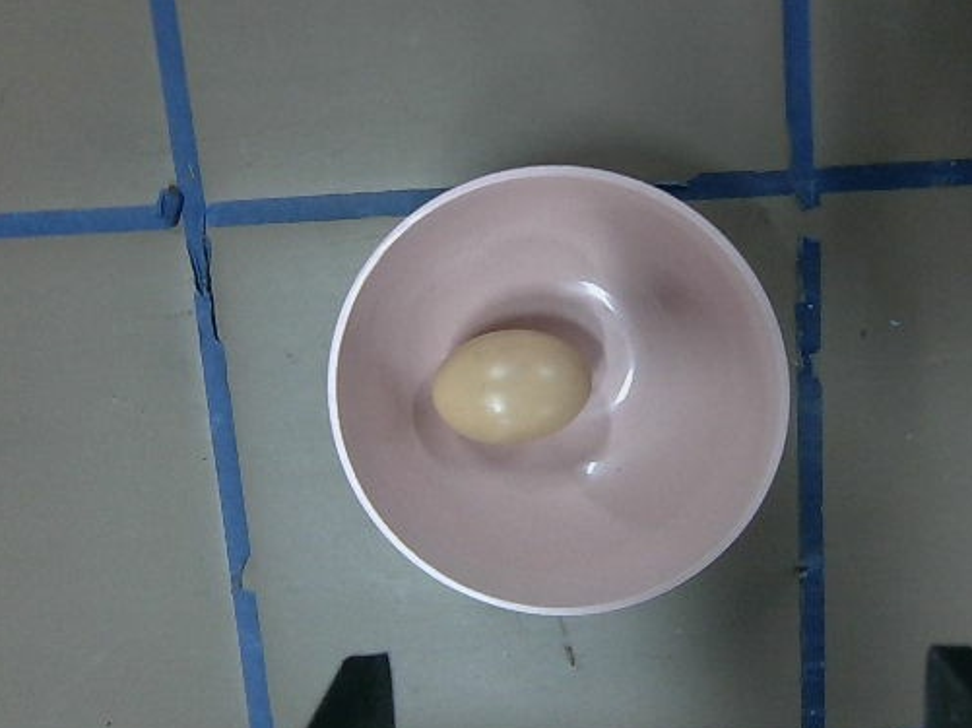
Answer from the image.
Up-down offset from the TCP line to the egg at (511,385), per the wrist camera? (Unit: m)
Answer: 0.030 up
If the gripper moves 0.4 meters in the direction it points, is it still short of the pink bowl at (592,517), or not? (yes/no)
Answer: no
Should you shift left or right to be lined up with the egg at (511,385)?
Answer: left
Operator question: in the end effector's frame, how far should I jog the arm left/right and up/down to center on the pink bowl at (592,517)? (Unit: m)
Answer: 0.009 to the left, 0.021 down
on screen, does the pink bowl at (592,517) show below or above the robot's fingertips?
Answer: above
